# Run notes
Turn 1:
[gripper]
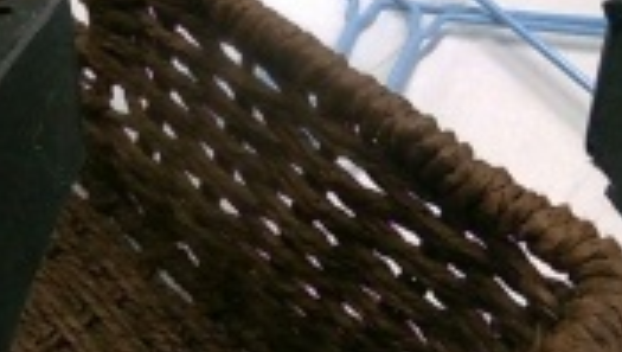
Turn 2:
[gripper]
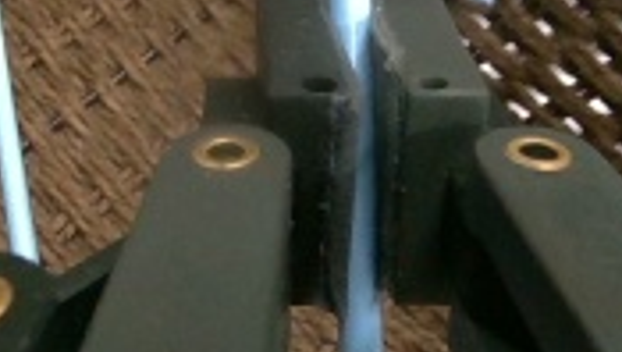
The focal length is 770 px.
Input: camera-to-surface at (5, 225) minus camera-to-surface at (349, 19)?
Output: about 9.9 centimeters
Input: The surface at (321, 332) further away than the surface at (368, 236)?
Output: yes
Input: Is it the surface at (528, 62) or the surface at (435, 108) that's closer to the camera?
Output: the surface at (435, 108)
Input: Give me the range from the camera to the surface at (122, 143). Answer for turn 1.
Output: about 22.5 centimeters
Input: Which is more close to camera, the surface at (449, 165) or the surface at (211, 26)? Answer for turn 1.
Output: the surface at (449, 165)
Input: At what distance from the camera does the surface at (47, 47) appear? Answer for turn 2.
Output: about 22.9 centimeters
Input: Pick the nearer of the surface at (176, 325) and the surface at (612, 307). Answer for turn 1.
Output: the surface at (612, 307)
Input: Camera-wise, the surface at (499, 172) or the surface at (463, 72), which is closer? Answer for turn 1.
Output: the surface at (499, 172)
